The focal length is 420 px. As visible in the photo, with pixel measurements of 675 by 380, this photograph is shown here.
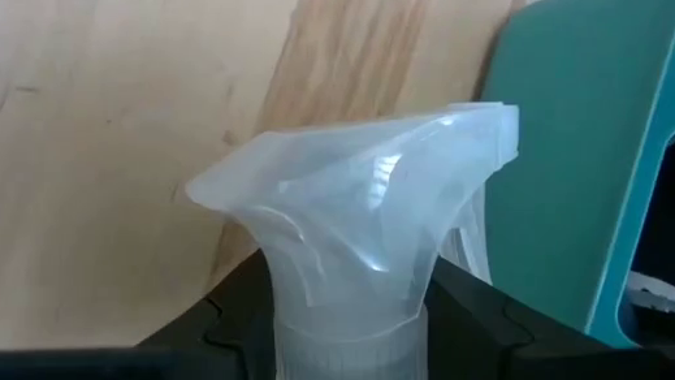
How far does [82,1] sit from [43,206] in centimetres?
4.3

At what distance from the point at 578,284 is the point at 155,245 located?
110mm

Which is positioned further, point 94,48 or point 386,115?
point 386,115

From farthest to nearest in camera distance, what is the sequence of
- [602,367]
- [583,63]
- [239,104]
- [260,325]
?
[583,63] → [239,104] → [260,325] → [602,367]

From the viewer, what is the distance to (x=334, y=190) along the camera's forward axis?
79mm

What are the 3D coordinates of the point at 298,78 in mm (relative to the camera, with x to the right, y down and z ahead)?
(-11, -31, 116)

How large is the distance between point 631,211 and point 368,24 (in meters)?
0.150

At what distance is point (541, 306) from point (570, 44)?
7.9 centimetres

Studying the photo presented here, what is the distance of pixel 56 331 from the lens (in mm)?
88

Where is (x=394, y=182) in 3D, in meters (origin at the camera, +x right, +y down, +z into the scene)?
(0.011, -0.001, 0.082)

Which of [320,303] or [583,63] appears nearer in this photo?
[320,303]

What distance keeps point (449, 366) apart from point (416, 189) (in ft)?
0.109

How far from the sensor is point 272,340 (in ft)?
0.270

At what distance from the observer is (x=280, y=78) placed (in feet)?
0.370

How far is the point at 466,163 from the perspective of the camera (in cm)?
9.0

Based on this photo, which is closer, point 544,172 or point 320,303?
point 320,303

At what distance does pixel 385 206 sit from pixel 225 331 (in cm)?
3.7

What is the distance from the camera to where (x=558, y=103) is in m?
0.131

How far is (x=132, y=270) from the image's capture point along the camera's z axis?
96mm

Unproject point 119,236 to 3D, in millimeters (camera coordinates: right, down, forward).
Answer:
(-50, 11, 93)

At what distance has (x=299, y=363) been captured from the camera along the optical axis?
0.277 ft

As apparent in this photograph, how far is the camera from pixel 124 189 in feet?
0.302

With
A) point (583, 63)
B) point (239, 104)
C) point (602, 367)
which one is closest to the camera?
point (602, 367)
